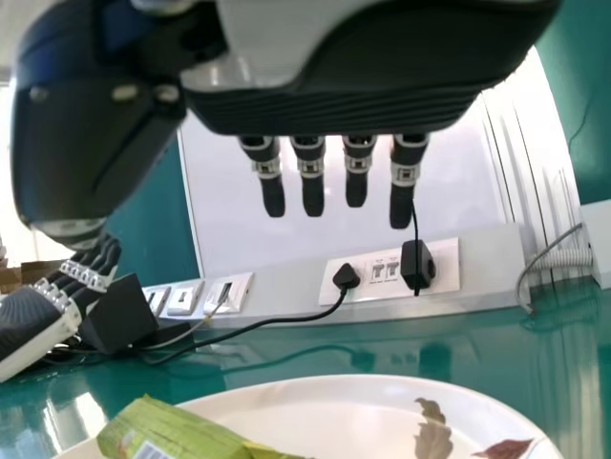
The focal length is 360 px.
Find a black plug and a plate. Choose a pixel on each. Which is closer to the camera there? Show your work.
Black plug: at (347, 279), depth ≈ 53.1 cm
Plate: at (359, 416), depth ≈ 22.3 cm
Comparison: 22.3 < 53.1
Closer to the camera: plate
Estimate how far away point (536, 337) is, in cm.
29.7
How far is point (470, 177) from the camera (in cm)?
51.2
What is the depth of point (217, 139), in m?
0.753
